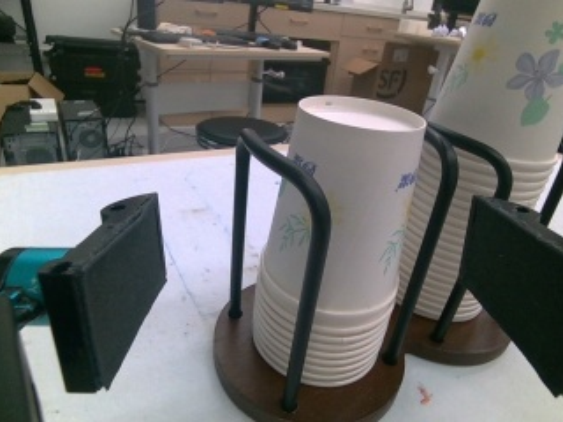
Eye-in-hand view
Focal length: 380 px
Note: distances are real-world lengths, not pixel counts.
From pixel (282, 315) to pixel (335, 299) it is 2.9 cm.
Between pixel (416, 153) and pixel (275, 264), the distance is 7.9 cm.
From where the picture was taken, pixel (275, 264) is about 18.0 cm away.
